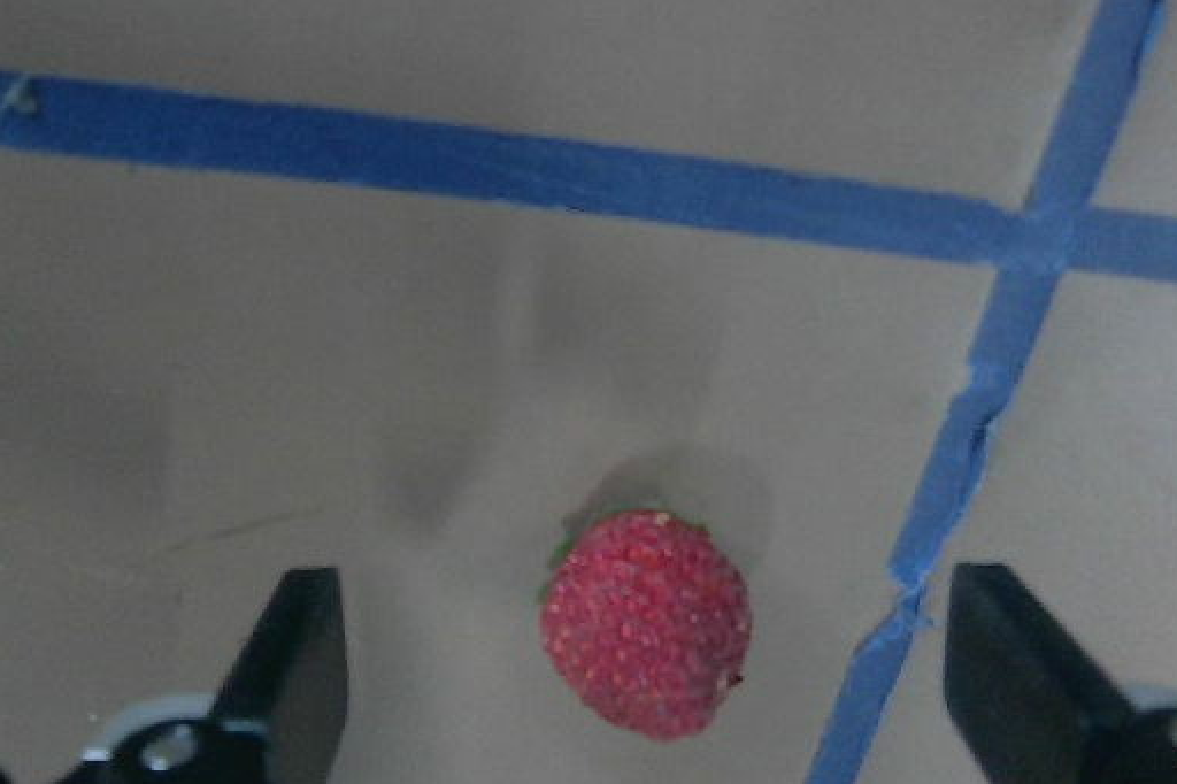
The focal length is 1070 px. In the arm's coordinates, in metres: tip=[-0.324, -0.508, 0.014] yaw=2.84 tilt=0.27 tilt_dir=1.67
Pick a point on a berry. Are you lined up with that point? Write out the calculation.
Berry: at (647, 621)
Where the gripper would land: (641, 605)
Offset right in the picture ~ -0.001 m
Offset up in the picture ~ 0.005 m
Picture right, in the arm's axes = (cos(yaw), sin(yaw)) = (cos(2.84), sin(2.84)) = (-0.955, 0.297)
Picture up, in the arm's axes = (-sin(yaw), cos(yaw)) = (-0.297, -0.955)
Move = offset right * picture right + offset up * picture up = -0.001 * (-0.955, 0.297) + 0.005 * (-0.297, -0.955) = (-0.001, -0.005) m
Goal = tip + move = (-0.324, -0.508) + (-0.001, -0.005) = (-0.325, -0.513) m
Length of the move = sqrt((-0.001)**2 + (-0.005)**2) = 0.005 m
Lined up (within 0.02 m)? 0.005 < 0.02, so yes
